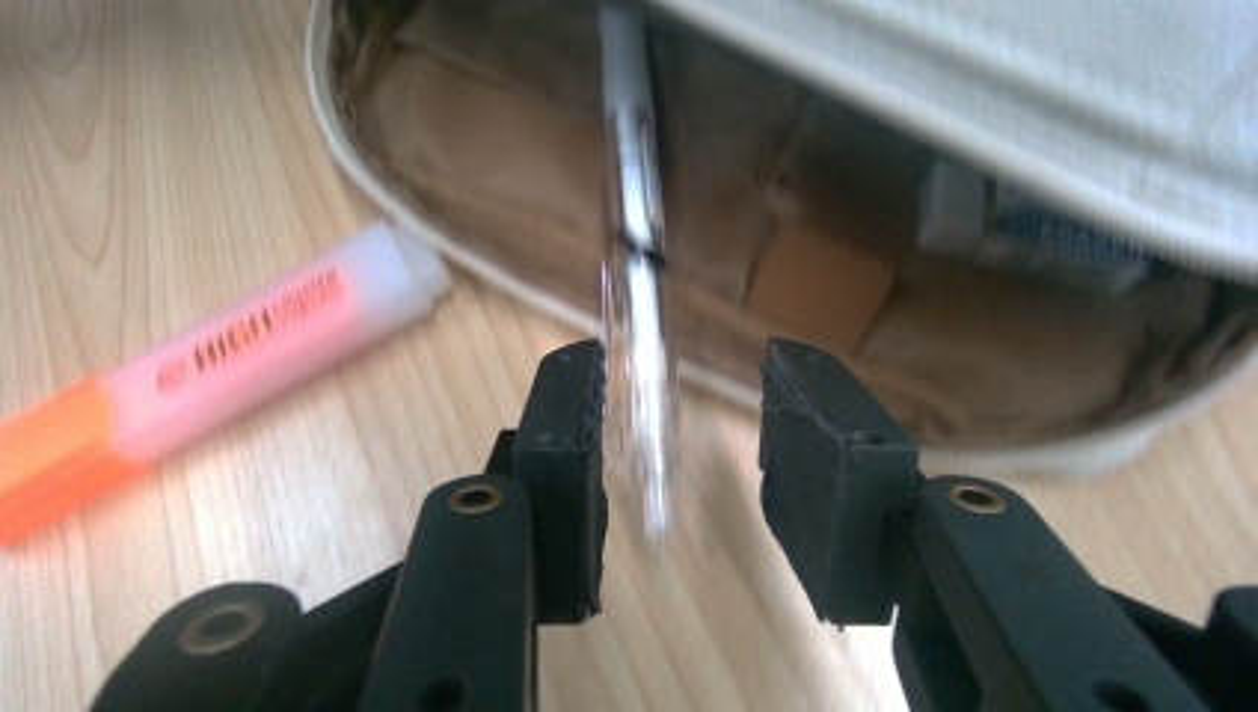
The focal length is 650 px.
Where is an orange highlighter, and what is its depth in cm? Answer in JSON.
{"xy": [90, 440], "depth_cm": 14.1}
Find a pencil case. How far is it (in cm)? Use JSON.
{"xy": [1036, 129], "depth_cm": 8.4}
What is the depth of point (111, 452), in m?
0.142
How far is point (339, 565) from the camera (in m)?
0.139
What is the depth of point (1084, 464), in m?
0.122
